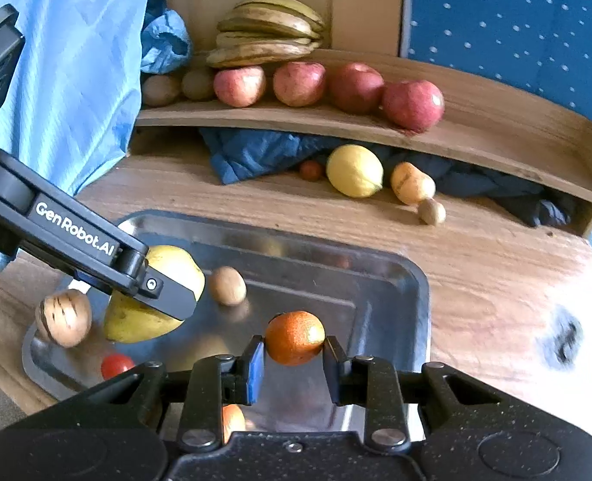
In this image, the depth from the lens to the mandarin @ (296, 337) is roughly 13.0 cm.
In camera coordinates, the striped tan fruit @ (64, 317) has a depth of 18.0 cm.
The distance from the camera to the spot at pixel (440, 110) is 31.1 cm.
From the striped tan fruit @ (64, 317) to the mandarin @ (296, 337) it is 17.2 cm.
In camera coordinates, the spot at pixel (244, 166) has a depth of 36.9 cm.
